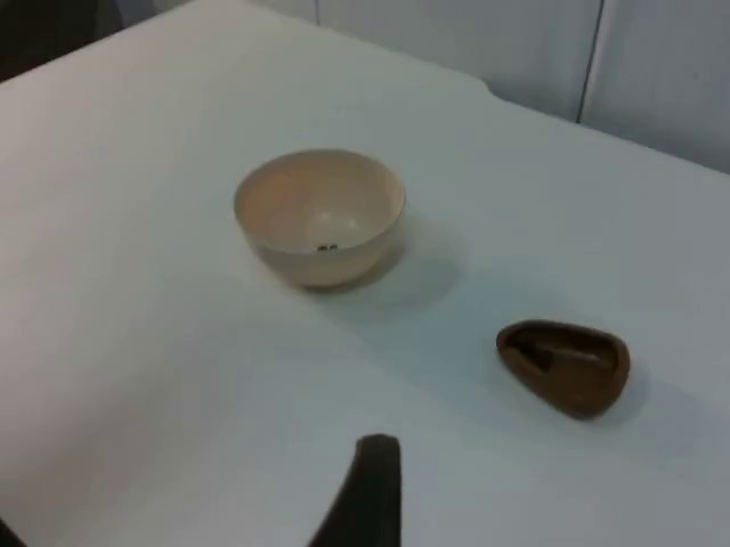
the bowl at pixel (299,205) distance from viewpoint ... 645 millimeters
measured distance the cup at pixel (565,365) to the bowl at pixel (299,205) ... 279 millimeters
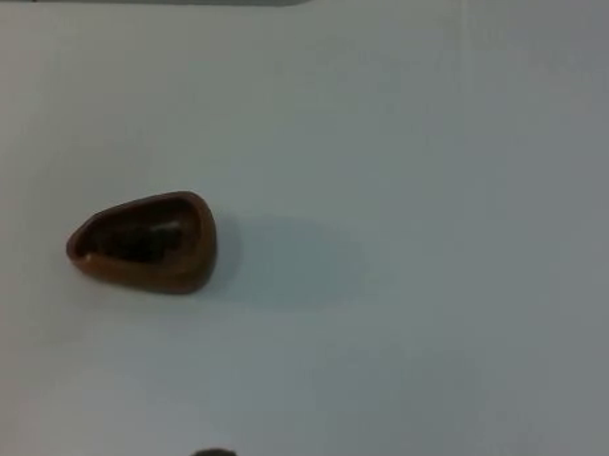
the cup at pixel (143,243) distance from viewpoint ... 508 millimeters
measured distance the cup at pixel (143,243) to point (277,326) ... 102 millimeters
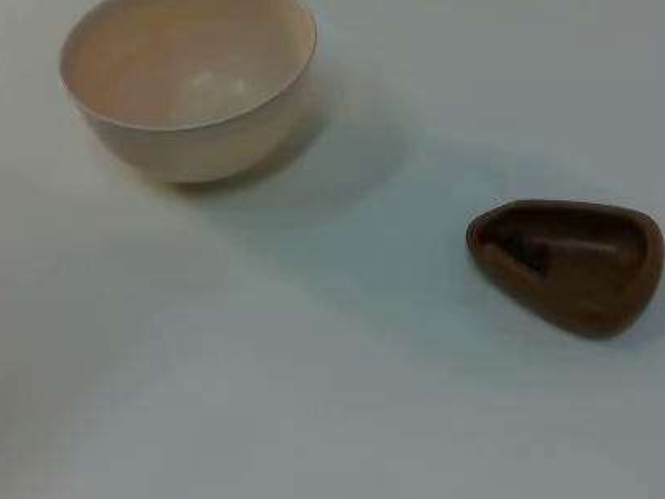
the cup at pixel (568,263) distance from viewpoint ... 517 millimeters
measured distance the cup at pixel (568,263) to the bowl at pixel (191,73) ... 267 millimeters
